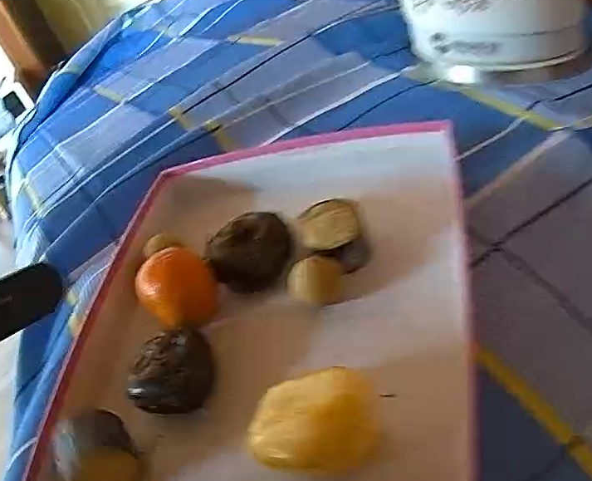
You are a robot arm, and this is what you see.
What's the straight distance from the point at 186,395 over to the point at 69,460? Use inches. roughly 2.3 inches
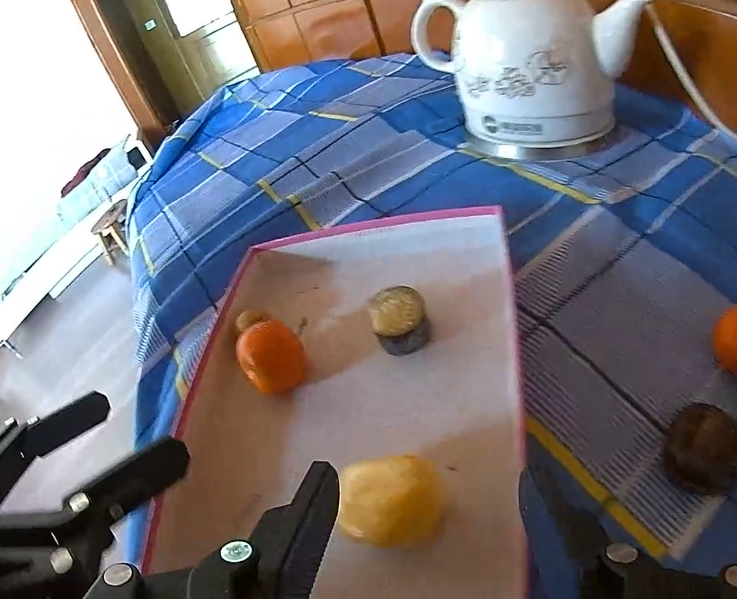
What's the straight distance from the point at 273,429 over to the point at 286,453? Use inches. roughly 0.7 inches
